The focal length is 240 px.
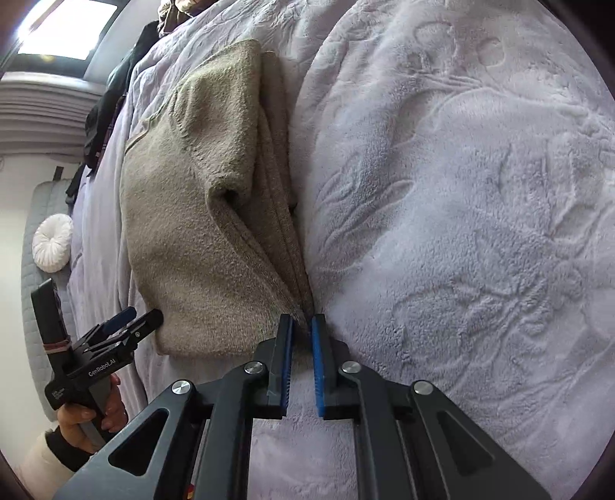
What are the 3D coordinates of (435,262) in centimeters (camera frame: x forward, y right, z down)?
(8.5, 5.3, 0.0)

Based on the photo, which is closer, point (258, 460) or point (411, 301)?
point (411, 301)

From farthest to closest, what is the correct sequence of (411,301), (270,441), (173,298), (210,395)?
(173,298) → (270,441) → (411,301) → (210,395)

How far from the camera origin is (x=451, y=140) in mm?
79

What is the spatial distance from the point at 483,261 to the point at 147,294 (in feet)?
0.855

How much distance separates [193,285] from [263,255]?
0.074 m

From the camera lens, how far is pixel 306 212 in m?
0.127

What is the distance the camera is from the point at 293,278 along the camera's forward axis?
125mm

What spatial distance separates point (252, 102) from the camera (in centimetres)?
12.5

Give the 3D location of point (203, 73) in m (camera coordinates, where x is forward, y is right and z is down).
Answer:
(0.141, -0.085, -0.161)

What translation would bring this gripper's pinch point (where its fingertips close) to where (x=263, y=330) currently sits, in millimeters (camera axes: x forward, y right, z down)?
(3, -24, 3)

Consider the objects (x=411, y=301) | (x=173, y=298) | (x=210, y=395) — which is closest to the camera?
(x=210, y=395)

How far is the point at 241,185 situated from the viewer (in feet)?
0.398

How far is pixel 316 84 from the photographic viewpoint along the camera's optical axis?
0.399 ft

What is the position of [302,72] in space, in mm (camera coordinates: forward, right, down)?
(129, -1, -135)

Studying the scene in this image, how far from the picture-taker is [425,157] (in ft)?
0.288

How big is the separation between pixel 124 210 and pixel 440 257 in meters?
0.298

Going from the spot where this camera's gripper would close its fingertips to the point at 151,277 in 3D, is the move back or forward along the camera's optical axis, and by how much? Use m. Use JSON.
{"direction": "forward", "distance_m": 0.060}

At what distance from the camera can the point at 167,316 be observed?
0.604 ft

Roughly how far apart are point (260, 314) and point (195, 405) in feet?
0.242

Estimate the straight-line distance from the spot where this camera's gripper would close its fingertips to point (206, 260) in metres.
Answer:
0.078

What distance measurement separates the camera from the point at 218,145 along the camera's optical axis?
0.439 feet

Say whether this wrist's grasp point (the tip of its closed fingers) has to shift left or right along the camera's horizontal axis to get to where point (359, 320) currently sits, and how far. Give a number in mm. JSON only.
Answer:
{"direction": "right", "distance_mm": 25}

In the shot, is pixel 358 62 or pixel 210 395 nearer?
pixel 210 395

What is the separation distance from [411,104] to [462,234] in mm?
68

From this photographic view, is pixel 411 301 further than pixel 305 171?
No

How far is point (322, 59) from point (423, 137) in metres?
0.096
